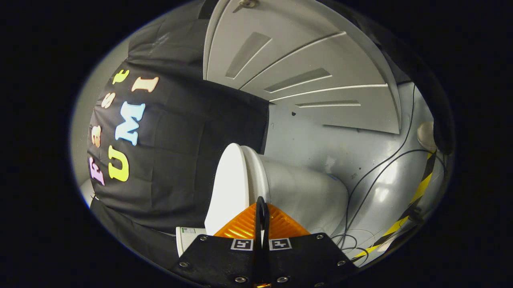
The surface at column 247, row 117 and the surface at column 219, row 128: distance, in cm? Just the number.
28.4
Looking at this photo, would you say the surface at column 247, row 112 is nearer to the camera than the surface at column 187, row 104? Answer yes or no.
No
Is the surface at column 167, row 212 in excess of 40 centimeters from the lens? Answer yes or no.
Yes
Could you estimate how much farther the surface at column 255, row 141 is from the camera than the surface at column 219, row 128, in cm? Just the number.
16.9
